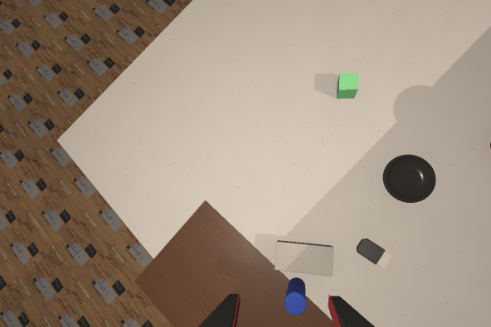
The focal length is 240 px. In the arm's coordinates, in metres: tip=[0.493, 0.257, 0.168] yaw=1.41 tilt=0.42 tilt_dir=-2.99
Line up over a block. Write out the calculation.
Block: pixel (304, 257)
Spot straight below the gripper: (295, 252)
Gap right in the picture ≈ 0.014 m
Gap up in the picture ≈ -0.008 m
Picture right, in the arm's axes = (cos(yaw), sin(yaw)) = (cos(1.41), sin(1.41)) = (0.160, 0.987)
Picture up, in the arm's axes = (-sin(yaw), cos(yaw)) = (-0.987, 0.160)
Move = gap right × picture right + gap up × picture up = 0.014 × (0.160, 0.987) + (-0.008) × (-0.987, 0.160) = (0.010, 0.013) m
Goal = tip + move = (0.493, 0.257) + (0.010, 0.013) = (0.503, 0.270) m
Length of the move = √(0.010² + 0.013²) = 0.016 m
Lined up to begin with (within 0.02 m)? 0.016 < 0.02, so yes
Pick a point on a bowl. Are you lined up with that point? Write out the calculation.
Bowl: pixel (409, 178)
Spot straight below the gripper: (295, 252)
Gap right in the picture ≈ 0.187 m
Gap up in the picture ≈ 0.122 m
Picture right, in the arm's axes = (cos(yaw), sin(yaw)) = (cos(1.41), sin(1.41)) = (0.160, 0.987)
Picture up, in the arm's axes = (-sin(yaw), cos(yaw)) = (-0.987, 0.160)
Move = gap right × picture right + gap up × picture up = 0.187 × (0.160, 0.987) + 0.122 × (-0.987, 0.160) = (-0.090, 0.204) m
Goal = tip + move = (0.493, 0.257) + (-0.090, 0.204) = (0.403, 0.461) m
Length of the move = √((-0.090)² + 0.204²) = 0.223 m
Lined up (within 0.02 m)? 0.223 ≥ 0.02, so no
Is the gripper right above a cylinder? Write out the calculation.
Cylinder: pixel (295, 296)
Spot straight below the gripper: (295, 252)
Gap right in the picture ≈ 0.002 m
Gap up in the picture ≈ -0.050 m
Picture right, in the arm's axes = (cos(yaw), sin(yaw)) = (cos(1.41), sin(1.41)) = (0.160, 0.987)
Picture up, in the arm's axes = (-sin(yaw), cos(yaw)) = (-0.987, 0.160)
Move = gap right × picture right + gap up × picture up = 0.002 × (0.160, 0.987) + (-0.050) × (-0.987, 0.160) = (0.050, -0.006) m
Goal = tip + move = (0.493, 0.257) + (0.050, -0.006) = (0.543, 0.251) m
Length of the move = √(0.050² + (-0.006)²) = 0.050 m
Lined up (within 0.02 m)? 0.050 ≥ 0.02, so no
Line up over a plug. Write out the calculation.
Plug: pixel (373, 252)
Spot straight below the gripper: (295, 252)
Gap right in the picture ≈ 0.123 m
Gap up in the picture ≈ 0.002 m
Picture right, in the arm's axes = (cos(yaw), sin(yaw)) = (cos(1.41), sin(1.41)) = (0.160, 0.987)
Picture up, in the arm's axes = (-sin(yaw), cos(yaw)) = (-0.987, 0.160)
Move = gap right × picture right + gap up × picture up = 0.123 × (0.160, 0.987) + 0.002 × (-0.987, 0.160) = (0.018, 0.122) m
Goal = tip + move = (0.493, 0.257) + (0.018, 0.122) = (0.511, 0.379) m
Length of the move = √(0.018² + 0.122²) = 0.123 m
Lined up to begin with (within 0.02 m)? 0.123 ≥ 0.02, so no
